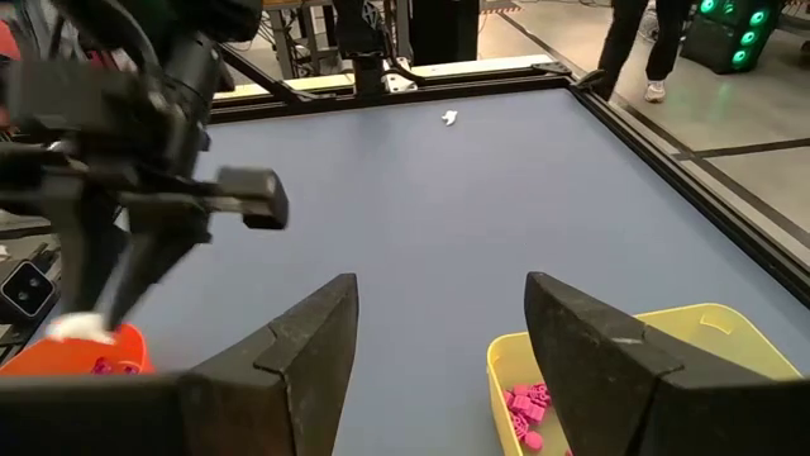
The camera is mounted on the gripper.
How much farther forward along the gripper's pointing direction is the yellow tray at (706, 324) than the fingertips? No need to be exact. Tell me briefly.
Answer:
16 centimeters from the fingertips.
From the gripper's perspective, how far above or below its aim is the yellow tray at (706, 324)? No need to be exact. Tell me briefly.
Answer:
Roughly 12 centimeters down.
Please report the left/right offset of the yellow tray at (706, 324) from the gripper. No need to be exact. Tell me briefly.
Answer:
Close to 21 centimeters right.
